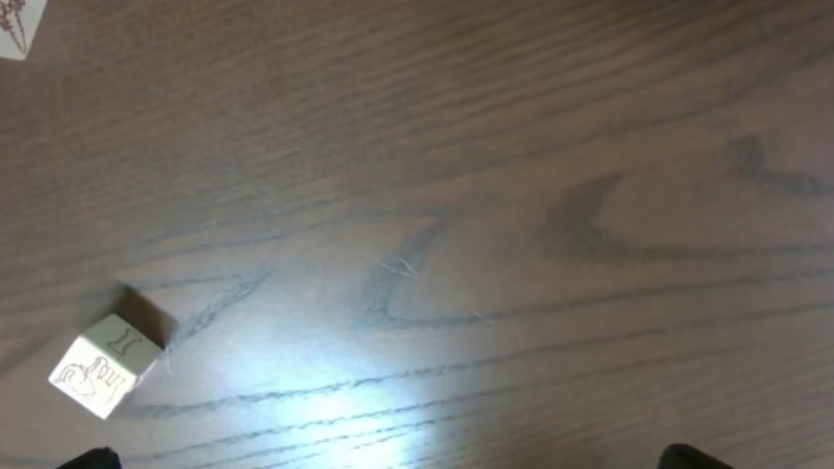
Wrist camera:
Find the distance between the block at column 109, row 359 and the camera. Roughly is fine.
9 in
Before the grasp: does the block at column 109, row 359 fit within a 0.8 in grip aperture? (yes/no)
no
